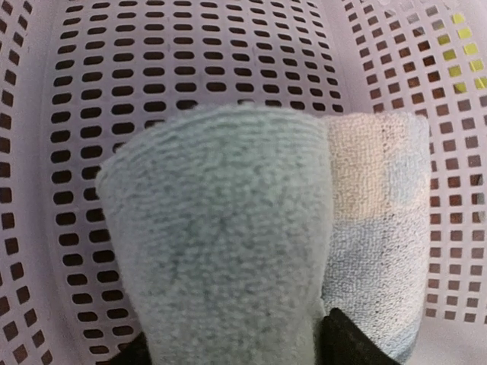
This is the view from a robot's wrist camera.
how far is the towel at column 217, row 199 off the gripper centerline, left or right? Reply in plain English.
=> Seen from the wrist camera, the towel at column 217, row 199 is offset from the fingertips by 8mm to the left.
Can you tell how far the towel at column 217, row 199 is from the camera? Reply in plain English.
=> The towel at column 217, row 199 has a depth from the camera of 58mm.
